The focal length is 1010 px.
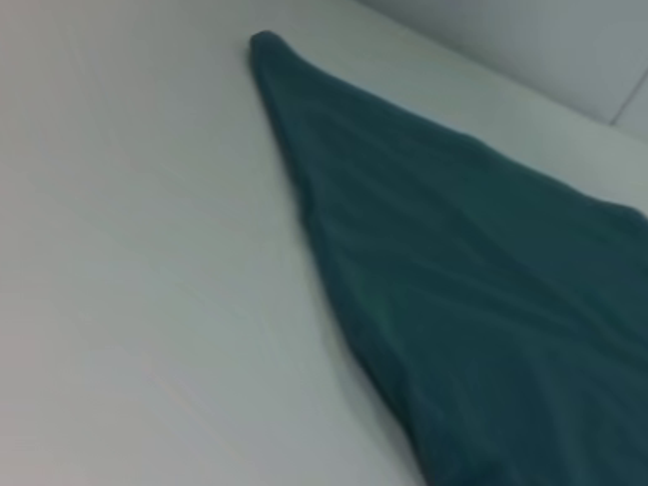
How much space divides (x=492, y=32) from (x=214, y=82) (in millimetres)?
520

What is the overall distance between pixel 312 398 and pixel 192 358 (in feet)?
0.143

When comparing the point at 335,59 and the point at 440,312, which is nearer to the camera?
the point at 440,312

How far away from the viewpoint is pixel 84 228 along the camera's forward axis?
1.179ft

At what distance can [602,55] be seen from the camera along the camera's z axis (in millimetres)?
1047

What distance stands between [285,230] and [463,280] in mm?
97

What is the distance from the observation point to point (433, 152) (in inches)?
25.51

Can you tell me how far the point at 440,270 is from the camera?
1.582 ft

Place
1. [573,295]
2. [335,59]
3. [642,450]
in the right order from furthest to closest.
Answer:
1. [335,59]
2. [573,295]
3. [642,450]

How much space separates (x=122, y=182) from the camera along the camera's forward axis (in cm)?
40.5

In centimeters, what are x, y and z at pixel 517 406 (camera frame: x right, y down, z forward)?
(7.5, 6.4, 39.6)

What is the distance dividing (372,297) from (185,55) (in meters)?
0.227

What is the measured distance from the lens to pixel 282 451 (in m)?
0.307

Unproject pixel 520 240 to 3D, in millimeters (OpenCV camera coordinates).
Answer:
(114, -1, 587)

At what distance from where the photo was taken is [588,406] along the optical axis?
1.423 ft

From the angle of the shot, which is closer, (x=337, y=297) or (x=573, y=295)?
(x=337, y=297)

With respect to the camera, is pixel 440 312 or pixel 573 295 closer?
pixel 440 312

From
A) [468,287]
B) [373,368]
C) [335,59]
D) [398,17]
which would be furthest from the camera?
[398,17]

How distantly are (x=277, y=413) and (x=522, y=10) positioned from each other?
0.773 metres

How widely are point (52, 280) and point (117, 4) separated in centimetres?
31.5

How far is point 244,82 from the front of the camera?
1.941ft

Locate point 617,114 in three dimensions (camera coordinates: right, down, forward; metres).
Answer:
(0.313, -0.138, 1.080)

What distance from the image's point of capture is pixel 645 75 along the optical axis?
1.068 m
